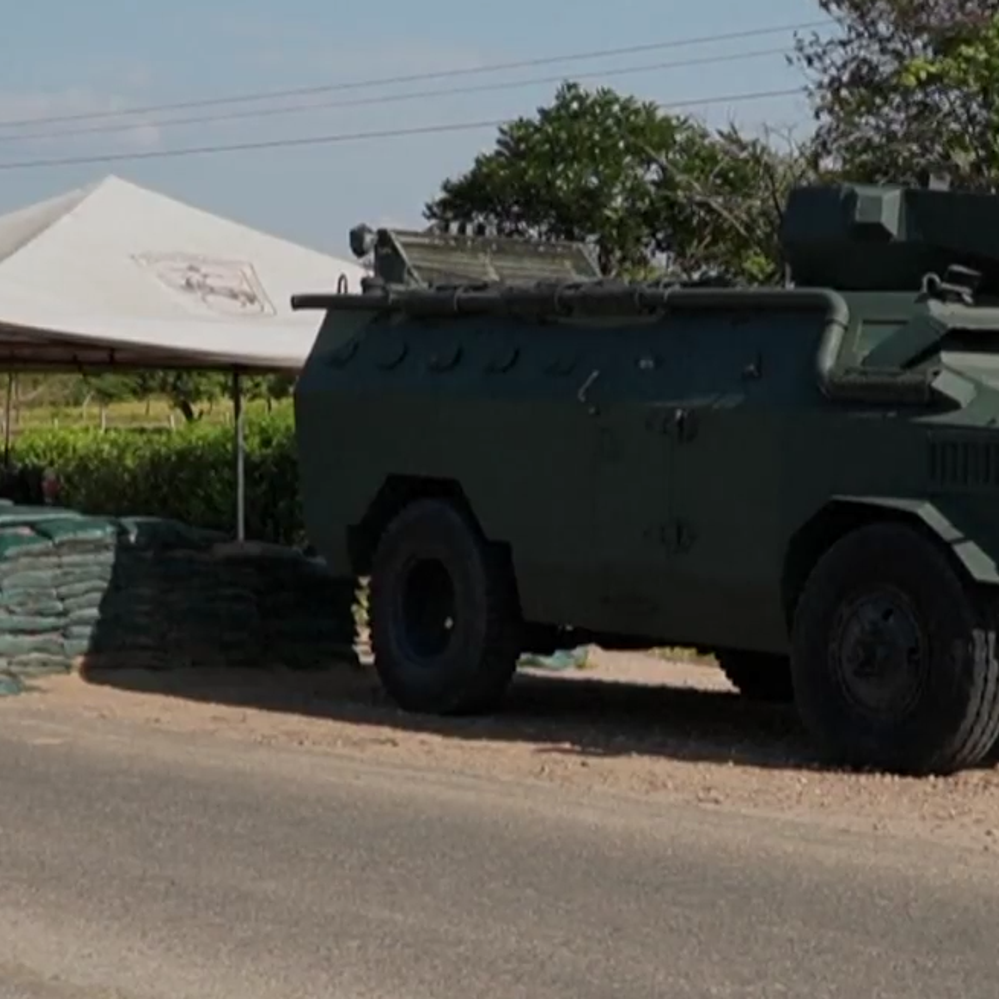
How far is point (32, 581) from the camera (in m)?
16.27
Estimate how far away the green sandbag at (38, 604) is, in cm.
1628.1
